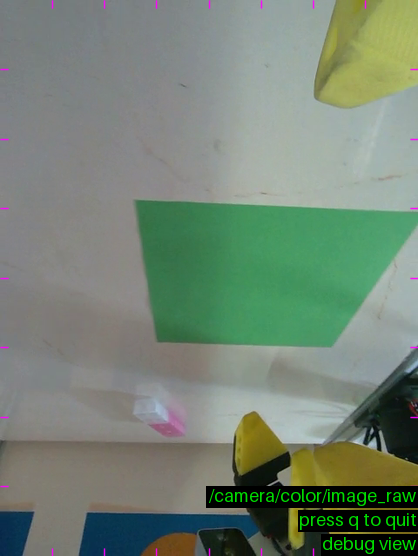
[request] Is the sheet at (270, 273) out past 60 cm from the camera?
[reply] nope
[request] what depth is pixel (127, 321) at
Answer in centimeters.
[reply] 34.6 cm
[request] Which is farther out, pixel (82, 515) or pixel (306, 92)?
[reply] pixel (82, 515)
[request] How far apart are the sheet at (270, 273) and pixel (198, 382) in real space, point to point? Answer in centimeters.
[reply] 25.0 cm
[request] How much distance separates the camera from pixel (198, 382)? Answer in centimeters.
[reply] 47.3 cm
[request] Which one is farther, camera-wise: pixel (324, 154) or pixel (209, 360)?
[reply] pixel (209, 360)
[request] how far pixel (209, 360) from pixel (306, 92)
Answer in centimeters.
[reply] 31.3 cm
